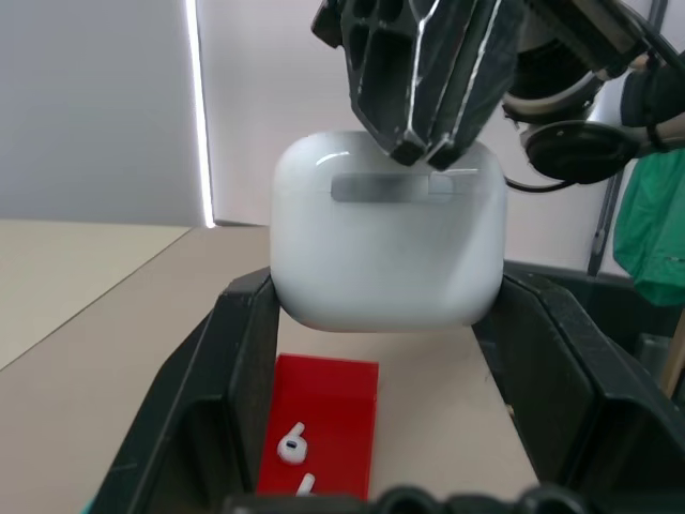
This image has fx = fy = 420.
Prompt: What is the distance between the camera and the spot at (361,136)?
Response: 8.2 cm

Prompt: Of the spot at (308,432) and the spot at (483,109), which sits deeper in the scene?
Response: the spot at (308,432)

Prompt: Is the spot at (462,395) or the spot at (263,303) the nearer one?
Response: the spot at (263,303)

